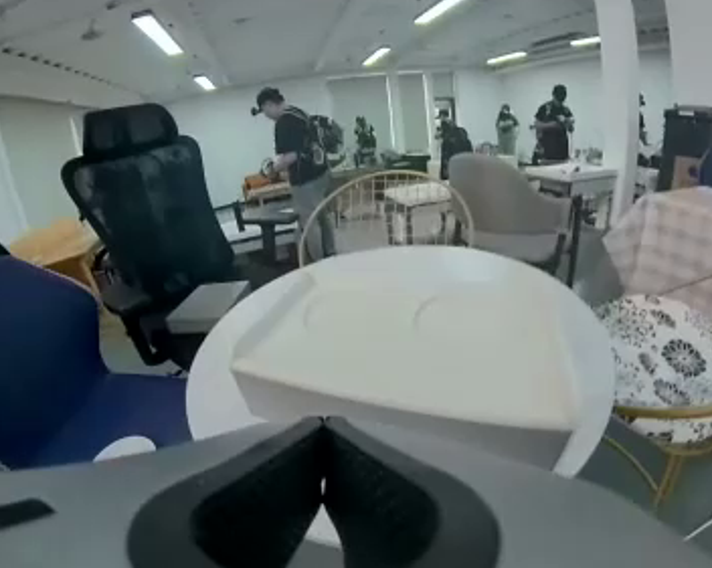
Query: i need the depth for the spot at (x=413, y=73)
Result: 5310 millimetres or so.
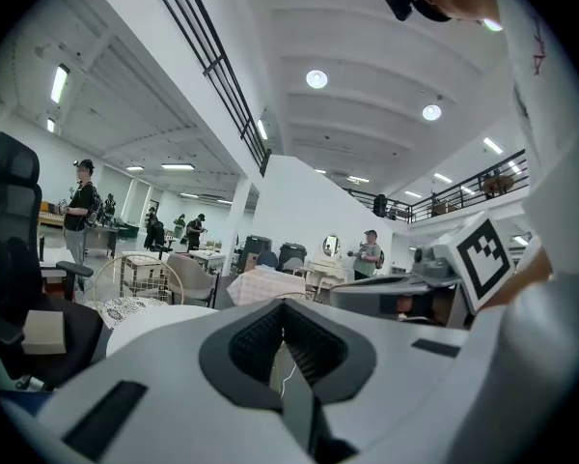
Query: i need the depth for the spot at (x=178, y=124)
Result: 1810 millimetres or so.
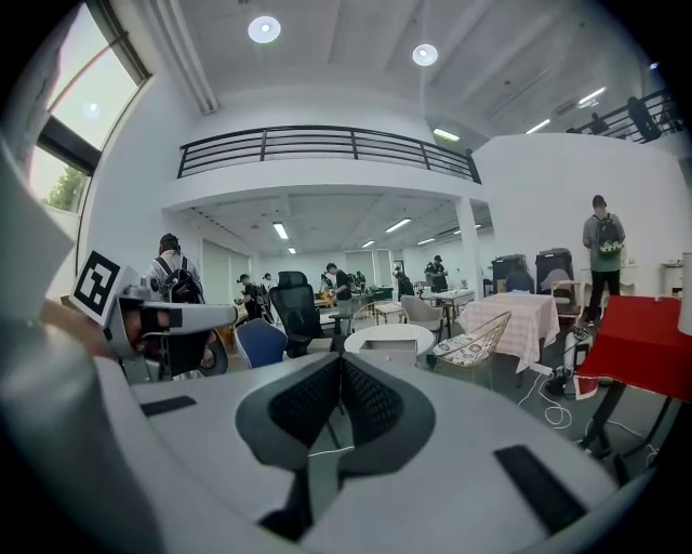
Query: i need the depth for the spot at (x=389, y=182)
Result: 2358 millimetres or so.
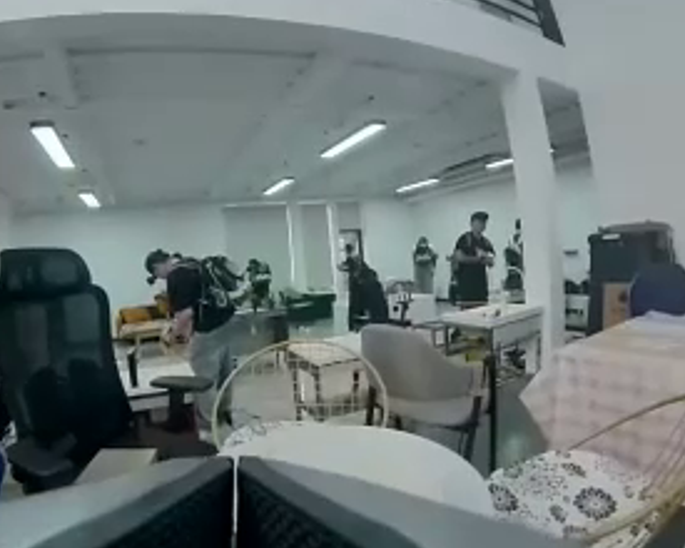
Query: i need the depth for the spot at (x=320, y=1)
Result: 1974 millimetres or so.
